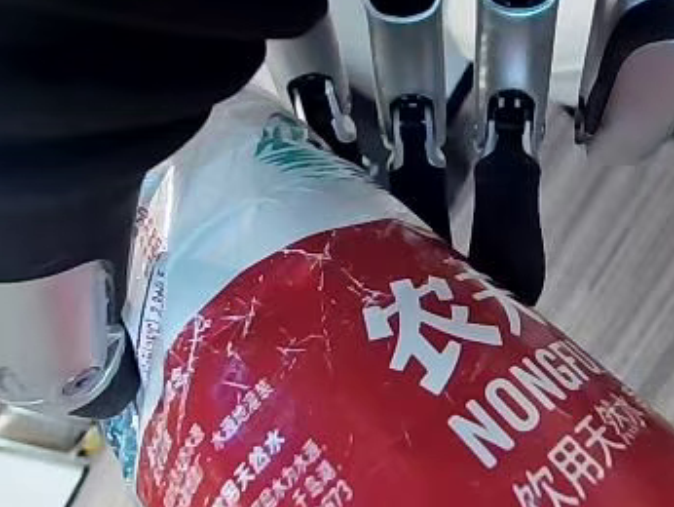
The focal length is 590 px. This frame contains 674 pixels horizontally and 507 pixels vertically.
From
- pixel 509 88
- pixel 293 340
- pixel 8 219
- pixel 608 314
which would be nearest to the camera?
pixel 8 219

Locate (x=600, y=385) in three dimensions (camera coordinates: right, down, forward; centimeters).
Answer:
(4.0, 2.0, 8.5)

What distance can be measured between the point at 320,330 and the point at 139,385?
0.114 ft

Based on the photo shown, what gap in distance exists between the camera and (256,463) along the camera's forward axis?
87mm

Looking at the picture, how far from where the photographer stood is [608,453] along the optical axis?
0.075 metres

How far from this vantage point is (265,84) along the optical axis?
0.597ft

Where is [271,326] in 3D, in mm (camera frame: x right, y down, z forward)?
(-10, 11, 95)

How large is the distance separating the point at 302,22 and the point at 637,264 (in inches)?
32.47

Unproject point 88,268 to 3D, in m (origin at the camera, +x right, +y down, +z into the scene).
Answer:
(-0.032, 0.002, 0.084)

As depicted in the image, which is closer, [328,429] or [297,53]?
[328,429]

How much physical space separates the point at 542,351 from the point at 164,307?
2.49 inches

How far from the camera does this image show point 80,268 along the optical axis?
0.083 meters

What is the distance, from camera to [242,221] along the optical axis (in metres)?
0.108

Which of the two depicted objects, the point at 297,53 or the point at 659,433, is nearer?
the point at 659,433

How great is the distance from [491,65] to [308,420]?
9.1 centimetres

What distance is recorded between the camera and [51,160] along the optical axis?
0.064 m

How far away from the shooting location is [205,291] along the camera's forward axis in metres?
0.103

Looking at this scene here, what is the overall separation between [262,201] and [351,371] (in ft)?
0.125

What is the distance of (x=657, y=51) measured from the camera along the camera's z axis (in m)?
0.092

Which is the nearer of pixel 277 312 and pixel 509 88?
pixel 277 312

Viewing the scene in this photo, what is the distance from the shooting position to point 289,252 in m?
0.100

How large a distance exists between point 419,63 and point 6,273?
87 mm

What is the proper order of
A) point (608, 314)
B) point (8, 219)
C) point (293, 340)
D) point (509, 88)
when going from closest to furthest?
point (8, 219), point (293, 340), point (509, 88), point (608, 314)
